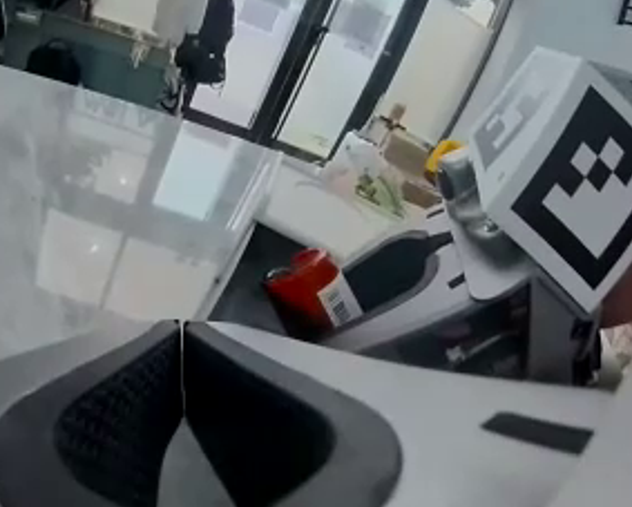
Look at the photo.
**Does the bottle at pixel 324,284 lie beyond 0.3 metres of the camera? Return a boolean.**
false

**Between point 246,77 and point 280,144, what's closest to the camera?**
point 246,77

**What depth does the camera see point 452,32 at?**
2.81 metres

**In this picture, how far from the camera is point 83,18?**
1.56 metres

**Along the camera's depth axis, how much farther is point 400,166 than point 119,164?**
2.61 metres

